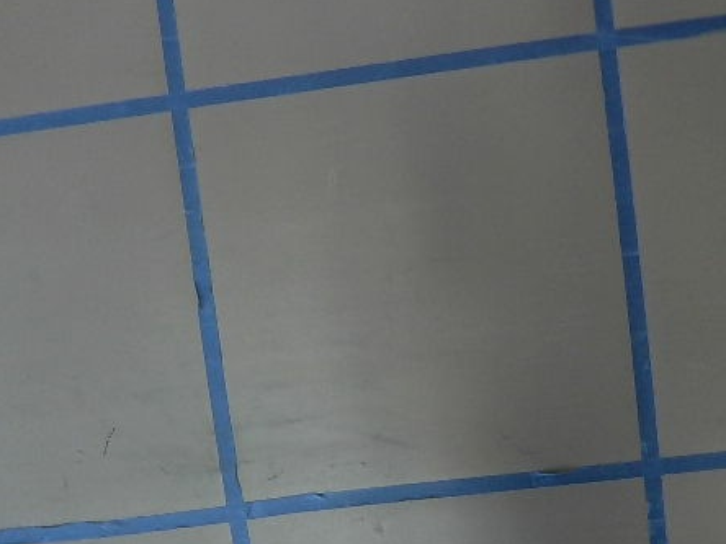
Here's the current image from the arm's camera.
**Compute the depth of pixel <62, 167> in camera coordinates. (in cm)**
43.9 centimeters.

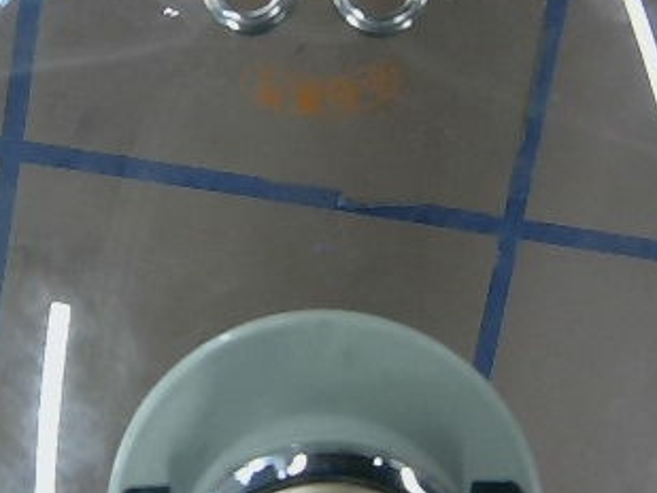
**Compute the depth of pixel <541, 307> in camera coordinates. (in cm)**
48.8 centimeters.

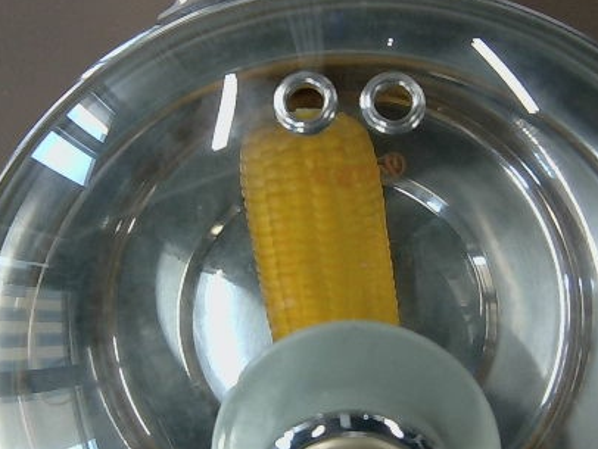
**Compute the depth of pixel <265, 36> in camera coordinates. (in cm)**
19.2 centimeters.

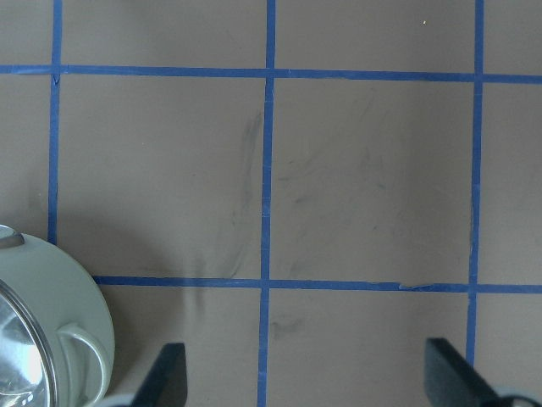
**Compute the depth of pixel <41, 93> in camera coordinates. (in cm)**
44.0 centimeters.

